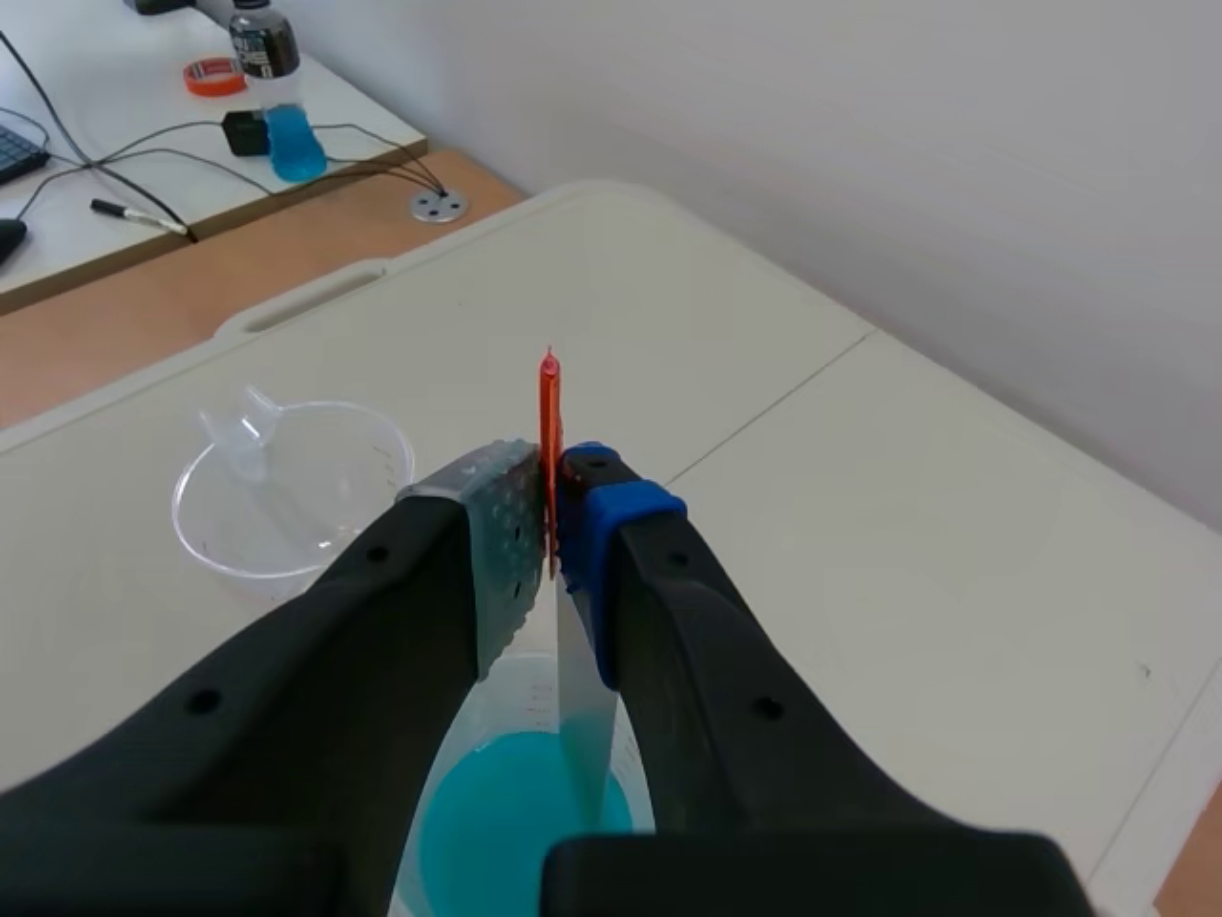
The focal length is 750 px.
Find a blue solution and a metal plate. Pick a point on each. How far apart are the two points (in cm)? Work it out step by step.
Blue solution: pixel (298, 161), depth: about 96.9 cm
Metal plate: pixel (430, 209), depth: about 95.8 cm
Difference in the image plane: about 18.9 cm
Depth difference = 96.9 - 95.8 = 1.1 cm
Straight-line distance = sqrt(difference in the image plane^2 + depth difference^2) = sqrt(18.9^2 + 1.1^2) = 18.9 cm
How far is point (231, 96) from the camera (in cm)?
109.4
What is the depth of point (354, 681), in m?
0.077
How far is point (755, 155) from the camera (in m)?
0.690
